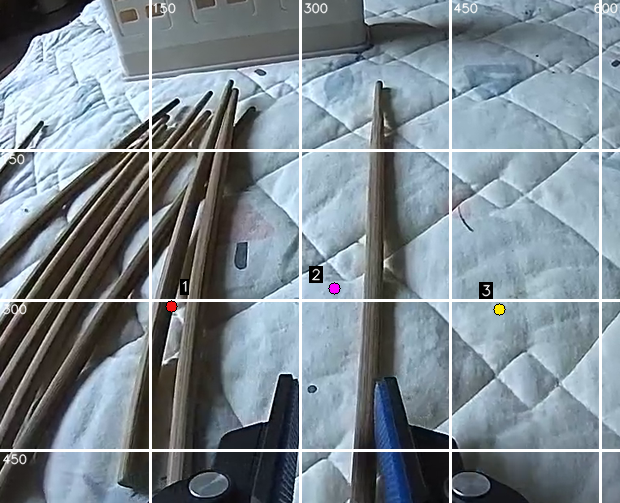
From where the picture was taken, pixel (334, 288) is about 0.181 meters away.
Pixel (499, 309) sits 0.164 meters from the camera.
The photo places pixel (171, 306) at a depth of 0.178 meters.
